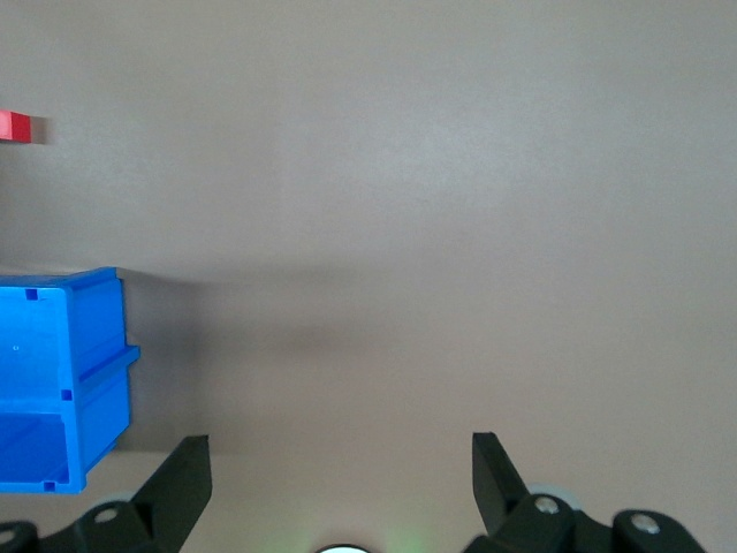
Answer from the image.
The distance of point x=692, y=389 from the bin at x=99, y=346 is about 83.7 centimetres.
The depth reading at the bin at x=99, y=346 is 56.7 centimetres.
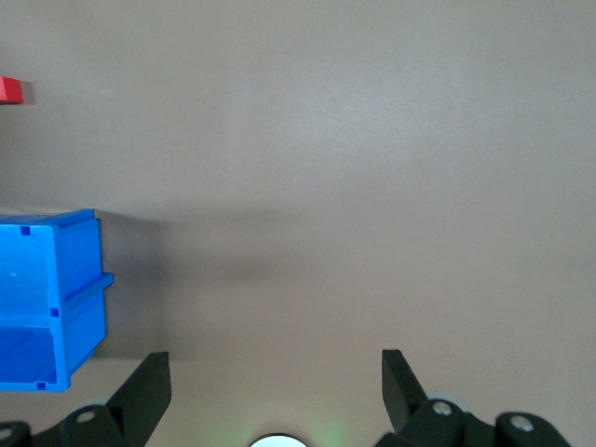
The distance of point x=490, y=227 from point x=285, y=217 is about 35.9 centimetres.
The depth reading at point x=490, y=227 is 62.7 centimetres.
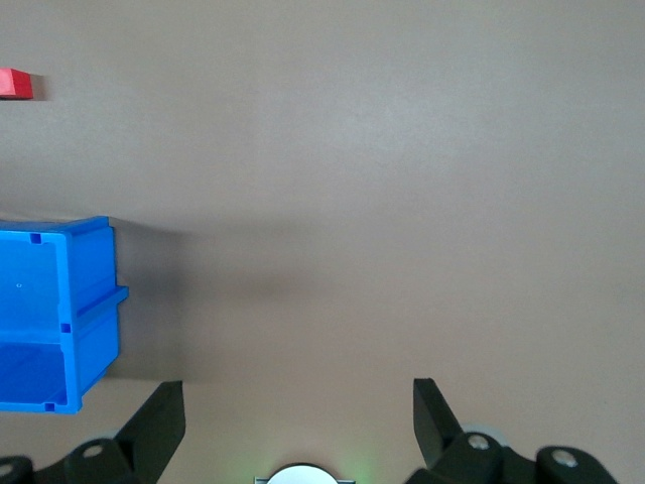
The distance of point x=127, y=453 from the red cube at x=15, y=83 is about 64.0 centimetres.
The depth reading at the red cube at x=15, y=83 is 54.3 centimetres.
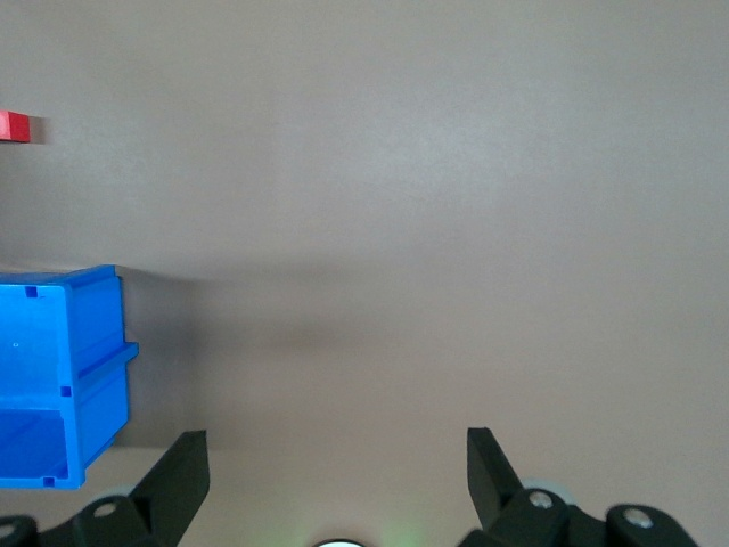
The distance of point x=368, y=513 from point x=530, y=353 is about 35.6 centimetres.
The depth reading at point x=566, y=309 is 63.8 centimetres.
